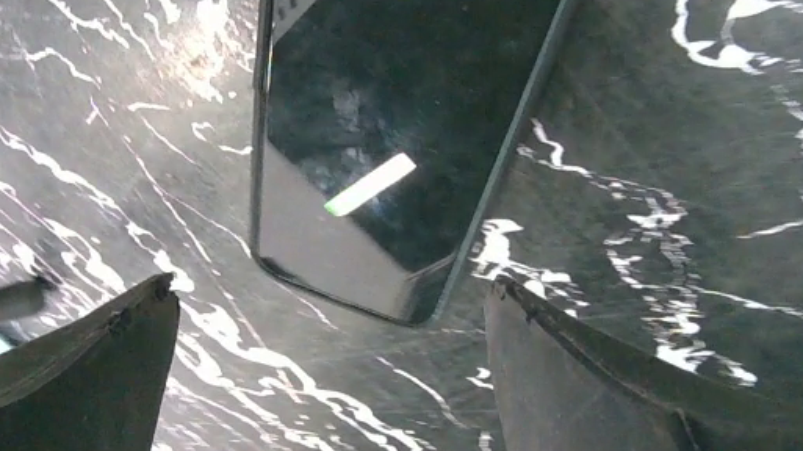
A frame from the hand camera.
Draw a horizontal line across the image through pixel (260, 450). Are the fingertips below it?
No.

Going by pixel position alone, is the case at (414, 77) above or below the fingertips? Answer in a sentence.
The case at (414, 77) appears above the fingertips in the image.

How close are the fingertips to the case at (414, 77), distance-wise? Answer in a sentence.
The gap from the gripper tips to the case at (414, 77) is around 6 cm.

